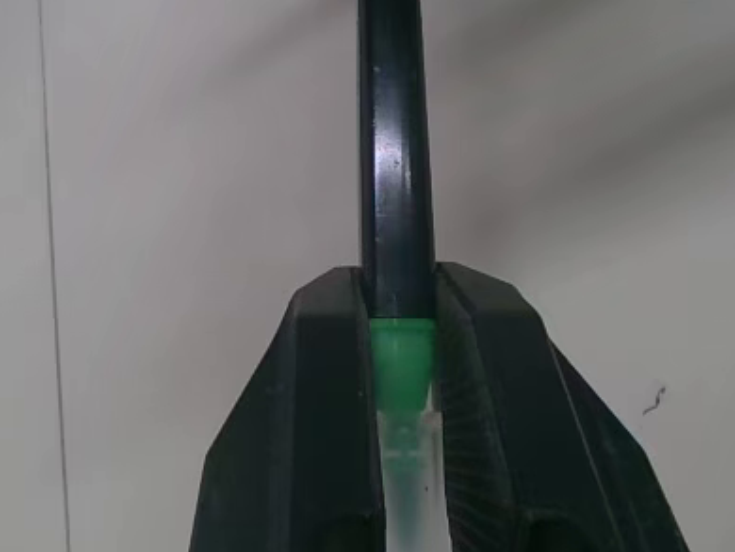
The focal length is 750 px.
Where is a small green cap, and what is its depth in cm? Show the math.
Position in the image: (404, 341)
Endpoints: (402, 319), (402, 413)
Apparent span = 413 - 319 = 94 px
True span ≈ 1.1 cm
Distance = focal length * true span / apparent span = 750 * 1.1 / 94 = 8.8 cm
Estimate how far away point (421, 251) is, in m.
0.095
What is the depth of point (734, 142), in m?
0.150
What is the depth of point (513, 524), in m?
0.061
